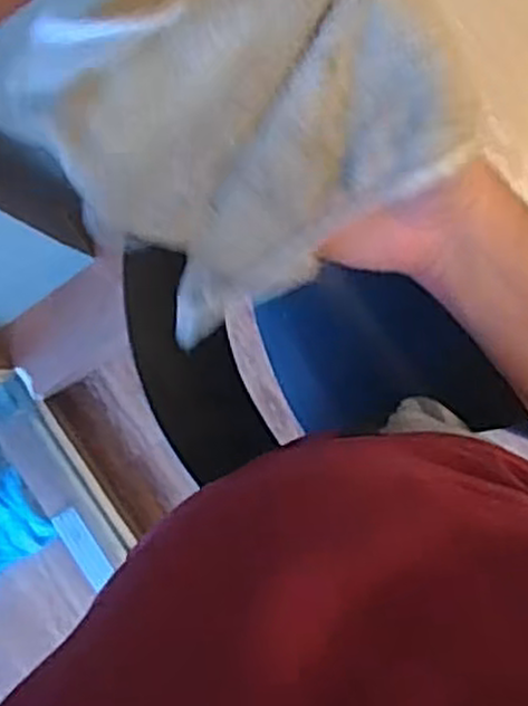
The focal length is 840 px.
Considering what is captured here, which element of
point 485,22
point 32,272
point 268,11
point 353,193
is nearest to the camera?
point 268,11

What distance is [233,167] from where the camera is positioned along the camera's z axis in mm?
343

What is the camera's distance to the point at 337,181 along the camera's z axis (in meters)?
0.352

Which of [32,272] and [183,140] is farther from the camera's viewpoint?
[32,272]

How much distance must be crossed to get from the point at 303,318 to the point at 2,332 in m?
0.571

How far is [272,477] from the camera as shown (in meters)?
0.449

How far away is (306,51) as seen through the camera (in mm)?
317

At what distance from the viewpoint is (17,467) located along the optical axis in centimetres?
144.1

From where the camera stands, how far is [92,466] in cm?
142.3

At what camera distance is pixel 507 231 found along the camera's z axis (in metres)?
0.371

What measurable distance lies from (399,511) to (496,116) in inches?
19.32

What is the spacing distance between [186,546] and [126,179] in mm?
167

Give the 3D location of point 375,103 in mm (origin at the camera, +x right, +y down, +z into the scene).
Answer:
(44, -99, 337)

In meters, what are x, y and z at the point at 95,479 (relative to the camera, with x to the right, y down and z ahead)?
(-0.289, 0.217, 1.416)

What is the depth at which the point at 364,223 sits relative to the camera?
0.384 metres

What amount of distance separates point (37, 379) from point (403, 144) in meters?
1.148

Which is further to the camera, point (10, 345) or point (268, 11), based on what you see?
point (10, 345)

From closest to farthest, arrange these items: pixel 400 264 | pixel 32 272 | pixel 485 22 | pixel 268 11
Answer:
pixel 268 11
pixel 400 264
pixel 485 22
pixel 32 272

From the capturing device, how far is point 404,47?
321mm

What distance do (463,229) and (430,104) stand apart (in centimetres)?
6.7

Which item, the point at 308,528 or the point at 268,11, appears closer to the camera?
the point at 268,11

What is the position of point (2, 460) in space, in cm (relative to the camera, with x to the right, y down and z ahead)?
(-46.6, 19.2, 147.1)

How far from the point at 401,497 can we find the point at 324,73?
186 mm
